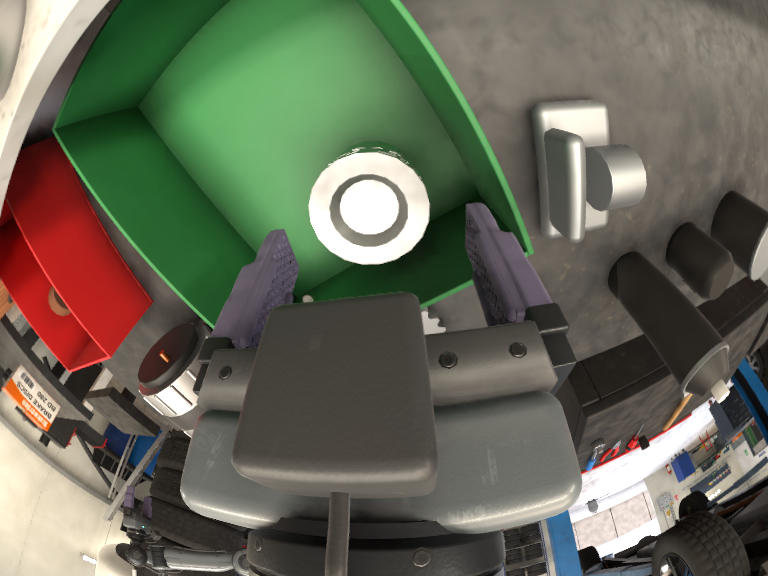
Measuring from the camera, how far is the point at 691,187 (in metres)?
0.216

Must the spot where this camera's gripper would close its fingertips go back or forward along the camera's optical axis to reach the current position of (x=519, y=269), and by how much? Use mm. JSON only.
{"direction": "back", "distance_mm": 55}

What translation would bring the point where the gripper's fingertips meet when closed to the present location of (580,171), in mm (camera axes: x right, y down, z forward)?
(144, -56, 13)

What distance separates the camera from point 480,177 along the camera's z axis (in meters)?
0.188

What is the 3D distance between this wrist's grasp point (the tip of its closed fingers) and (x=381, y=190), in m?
0.049

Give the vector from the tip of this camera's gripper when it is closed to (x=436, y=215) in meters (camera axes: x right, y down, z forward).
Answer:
(0.051, -0.038, 0.103)

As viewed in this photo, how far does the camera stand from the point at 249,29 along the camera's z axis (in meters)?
0.158

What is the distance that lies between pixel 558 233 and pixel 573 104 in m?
0.121

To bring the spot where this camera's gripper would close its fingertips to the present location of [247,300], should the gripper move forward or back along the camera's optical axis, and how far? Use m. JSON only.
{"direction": "back", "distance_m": 0.045}

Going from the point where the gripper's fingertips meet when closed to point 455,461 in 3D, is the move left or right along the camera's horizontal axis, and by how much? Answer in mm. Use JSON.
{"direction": "right", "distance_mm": 18}

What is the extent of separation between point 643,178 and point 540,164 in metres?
0.093

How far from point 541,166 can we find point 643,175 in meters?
0.092

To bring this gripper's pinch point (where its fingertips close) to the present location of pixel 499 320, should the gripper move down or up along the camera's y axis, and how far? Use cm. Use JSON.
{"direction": "down", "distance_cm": 4.0}

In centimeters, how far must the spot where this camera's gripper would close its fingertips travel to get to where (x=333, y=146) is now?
11.8

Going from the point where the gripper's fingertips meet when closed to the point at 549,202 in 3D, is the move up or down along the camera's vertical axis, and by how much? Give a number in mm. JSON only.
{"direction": "up", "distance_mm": 46}

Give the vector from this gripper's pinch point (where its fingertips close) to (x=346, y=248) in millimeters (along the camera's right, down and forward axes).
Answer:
(-22, 0, 49)

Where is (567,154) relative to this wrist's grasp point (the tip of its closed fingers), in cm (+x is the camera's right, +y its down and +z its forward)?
(13.3, -6.7, 1.2)

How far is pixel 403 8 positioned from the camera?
0.089 meters

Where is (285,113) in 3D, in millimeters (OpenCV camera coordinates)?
(-80, -142, 205)

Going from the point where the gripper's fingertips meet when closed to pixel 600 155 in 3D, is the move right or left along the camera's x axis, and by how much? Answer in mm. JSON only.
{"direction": "right", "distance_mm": 173}
